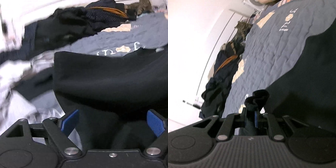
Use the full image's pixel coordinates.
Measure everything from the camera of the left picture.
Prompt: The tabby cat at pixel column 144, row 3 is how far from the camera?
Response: approx. 113.4 cm

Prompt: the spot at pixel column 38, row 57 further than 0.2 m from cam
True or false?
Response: true

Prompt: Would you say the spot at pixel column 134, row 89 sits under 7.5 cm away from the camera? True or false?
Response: false

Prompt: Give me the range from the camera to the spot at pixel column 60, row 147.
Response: approx. 6.8 cm

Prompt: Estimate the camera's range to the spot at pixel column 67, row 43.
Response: approx. 71.4 cm

